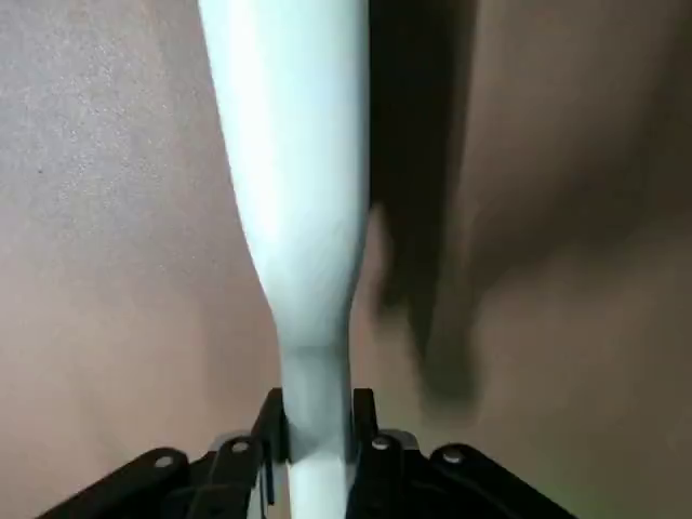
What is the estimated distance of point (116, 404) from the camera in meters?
0.23

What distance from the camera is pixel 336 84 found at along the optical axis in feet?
0.31

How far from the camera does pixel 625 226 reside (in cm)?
17.7

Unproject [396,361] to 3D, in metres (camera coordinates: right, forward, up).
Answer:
(0.025, 0.216, -0.052)

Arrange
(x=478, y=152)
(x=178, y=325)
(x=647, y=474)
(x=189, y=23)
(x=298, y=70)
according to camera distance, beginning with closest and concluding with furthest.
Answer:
(x=298, y=70)
(x=189, y=23)
(x=478, y=152)
(x=178, y=325)
(x=647, y=474)

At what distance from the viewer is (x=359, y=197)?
0.354 ft

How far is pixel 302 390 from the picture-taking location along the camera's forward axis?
0.12m

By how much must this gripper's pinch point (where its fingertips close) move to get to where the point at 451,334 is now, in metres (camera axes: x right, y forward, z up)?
(0.060, 0.051, 0.018)

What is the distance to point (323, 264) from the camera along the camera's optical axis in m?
0.11

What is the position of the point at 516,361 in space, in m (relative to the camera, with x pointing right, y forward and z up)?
(0.087, 0.215, -0.052)

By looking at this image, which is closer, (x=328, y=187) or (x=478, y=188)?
(x=328, y=187)

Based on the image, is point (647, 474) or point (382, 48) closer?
point (382, 48)

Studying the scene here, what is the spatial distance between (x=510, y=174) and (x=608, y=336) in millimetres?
104

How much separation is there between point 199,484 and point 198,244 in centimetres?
10.9

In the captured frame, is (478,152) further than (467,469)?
Yes

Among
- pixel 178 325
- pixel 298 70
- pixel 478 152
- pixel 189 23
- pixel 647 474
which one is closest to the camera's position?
pixel 298 70

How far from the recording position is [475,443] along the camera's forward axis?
24.7 cm

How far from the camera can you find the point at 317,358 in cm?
12.1

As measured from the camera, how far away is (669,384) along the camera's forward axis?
0.22 m

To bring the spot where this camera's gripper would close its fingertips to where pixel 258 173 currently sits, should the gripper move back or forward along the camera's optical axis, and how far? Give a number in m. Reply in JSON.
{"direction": "back", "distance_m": 0.055}

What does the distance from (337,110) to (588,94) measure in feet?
0.36

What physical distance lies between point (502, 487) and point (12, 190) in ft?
0.68

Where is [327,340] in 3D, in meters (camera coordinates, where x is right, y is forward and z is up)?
(-0.006, 0.120, -0.023)

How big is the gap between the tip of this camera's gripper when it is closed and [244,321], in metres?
0.07

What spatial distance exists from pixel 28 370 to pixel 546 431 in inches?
11.38

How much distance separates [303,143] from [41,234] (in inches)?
5.94

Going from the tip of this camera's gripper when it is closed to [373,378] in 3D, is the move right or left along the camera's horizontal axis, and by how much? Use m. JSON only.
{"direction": "right", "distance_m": 0.022}
